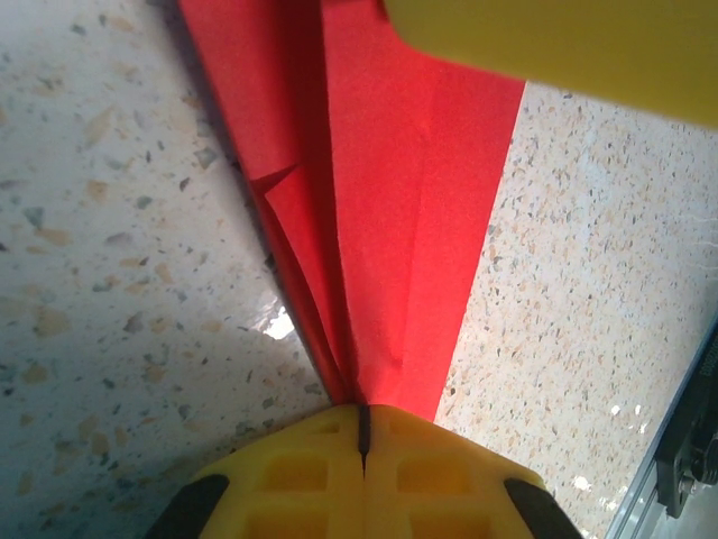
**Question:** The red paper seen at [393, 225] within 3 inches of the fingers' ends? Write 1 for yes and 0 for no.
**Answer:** 1

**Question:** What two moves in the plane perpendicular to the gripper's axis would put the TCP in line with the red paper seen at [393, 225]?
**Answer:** right: 0.2 inches and up: 1.7 inches

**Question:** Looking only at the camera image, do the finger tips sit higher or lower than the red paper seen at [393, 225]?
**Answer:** lower

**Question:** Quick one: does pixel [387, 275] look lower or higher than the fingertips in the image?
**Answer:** higher

